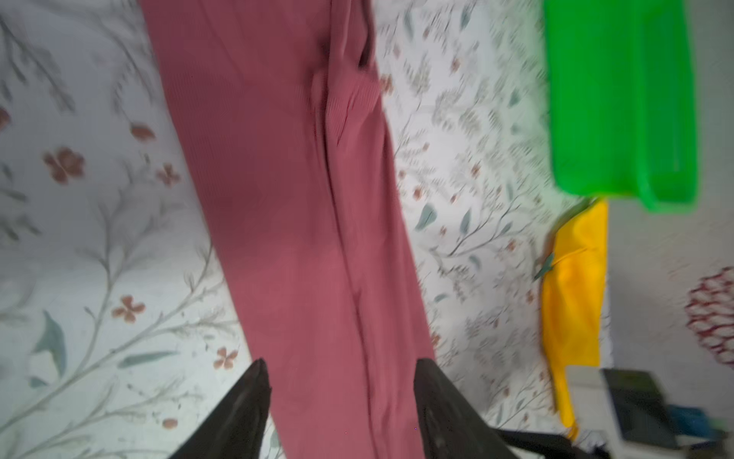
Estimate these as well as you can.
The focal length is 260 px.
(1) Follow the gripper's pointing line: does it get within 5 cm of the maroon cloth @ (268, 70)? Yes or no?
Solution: no
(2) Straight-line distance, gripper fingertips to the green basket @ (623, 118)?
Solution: roughly 42.7 cm
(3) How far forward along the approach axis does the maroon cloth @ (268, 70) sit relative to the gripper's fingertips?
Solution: roughly 14.0 cm
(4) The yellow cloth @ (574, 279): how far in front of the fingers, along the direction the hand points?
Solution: roughly 21.1 cm
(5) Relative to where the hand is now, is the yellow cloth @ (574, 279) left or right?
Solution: right
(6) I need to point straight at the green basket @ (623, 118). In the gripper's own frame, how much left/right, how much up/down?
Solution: 32.8 cm right / 5.8 cm up
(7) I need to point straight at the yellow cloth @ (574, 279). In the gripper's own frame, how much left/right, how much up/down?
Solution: 29.9 cm right / 12.4 cm down
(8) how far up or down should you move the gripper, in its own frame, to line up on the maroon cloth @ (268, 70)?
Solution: 9.8 cm up
